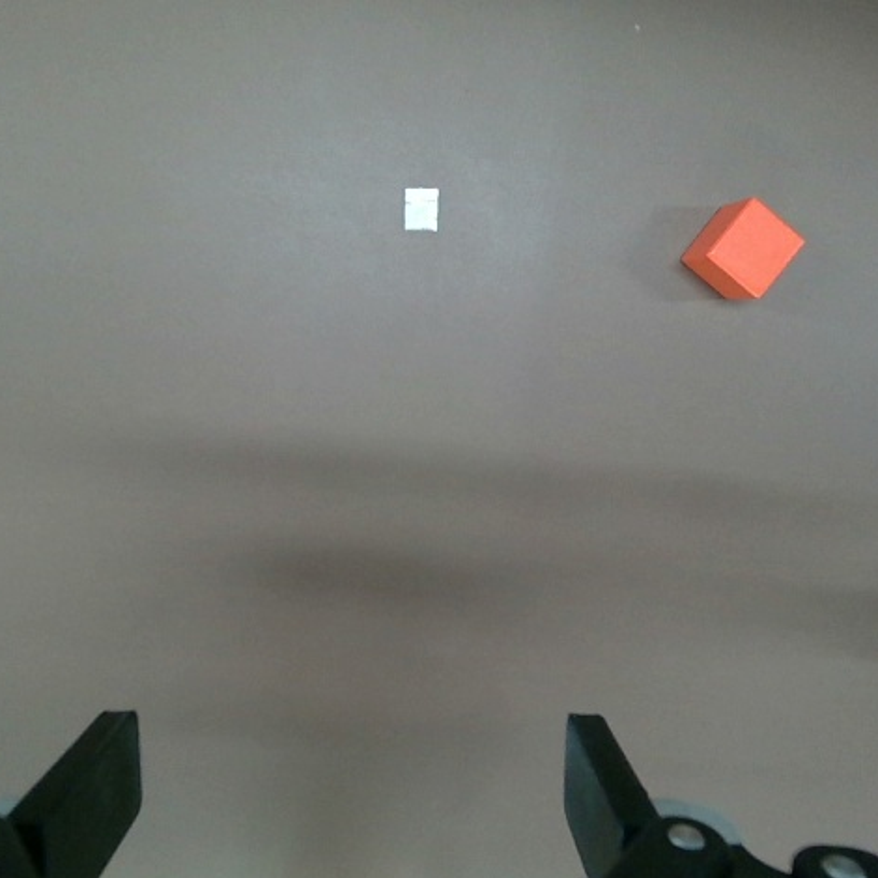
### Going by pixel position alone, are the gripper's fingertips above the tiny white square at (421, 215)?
no

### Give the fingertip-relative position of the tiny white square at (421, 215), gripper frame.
right by 2.5 centimeters; up by 20.5 centimeters; forward by 38.1 centimeters

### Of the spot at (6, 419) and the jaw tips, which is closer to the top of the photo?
the spot at (6, 419)

